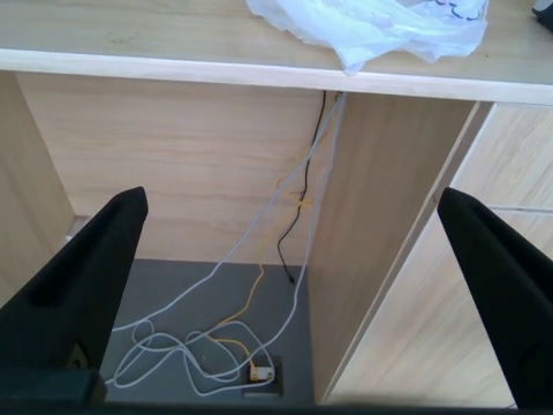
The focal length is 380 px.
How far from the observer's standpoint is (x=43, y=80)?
0.886 m

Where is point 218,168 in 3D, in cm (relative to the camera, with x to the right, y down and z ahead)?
(-16.1, -10.7, 106.2)

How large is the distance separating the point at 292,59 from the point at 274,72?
0.084 feet

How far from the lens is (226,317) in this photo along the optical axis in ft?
4.004

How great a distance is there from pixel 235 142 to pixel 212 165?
0.339ft

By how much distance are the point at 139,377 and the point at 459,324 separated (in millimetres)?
882

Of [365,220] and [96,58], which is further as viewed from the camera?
[365,220]

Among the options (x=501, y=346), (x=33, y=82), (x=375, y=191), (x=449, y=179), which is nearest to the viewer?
(x=501, y=346)

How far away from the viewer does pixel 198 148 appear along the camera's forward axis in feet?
3.332

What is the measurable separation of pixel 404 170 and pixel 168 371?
92.6 centimetres

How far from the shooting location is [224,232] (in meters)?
1.245

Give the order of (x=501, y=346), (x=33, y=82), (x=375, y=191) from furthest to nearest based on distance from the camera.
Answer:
(x=33, y=82) > (x=375, y=191) > (x=501, y=346)

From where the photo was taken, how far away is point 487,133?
1.261 feet

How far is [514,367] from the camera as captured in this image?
9.2 cm

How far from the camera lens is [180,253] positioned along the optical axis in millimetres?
1320

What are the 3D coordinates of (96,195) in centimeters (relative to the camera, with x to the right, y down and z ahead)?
(-54.2, -3.6, 113.7)

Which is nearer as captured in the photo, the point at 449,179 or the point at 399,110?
the point at 449,179

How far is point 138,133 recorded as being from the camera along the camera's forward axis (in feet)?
3.231

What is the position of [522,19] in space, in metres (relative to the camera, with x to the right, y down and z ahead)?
(0.304, -0.233, 0.480)

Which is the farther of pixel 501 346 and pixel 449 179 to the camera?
pixel 449 179

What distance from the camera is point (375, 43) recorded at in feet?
1.008

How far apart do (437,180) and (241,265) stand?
967mm

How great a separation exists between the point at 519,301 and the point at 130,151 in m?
1.050
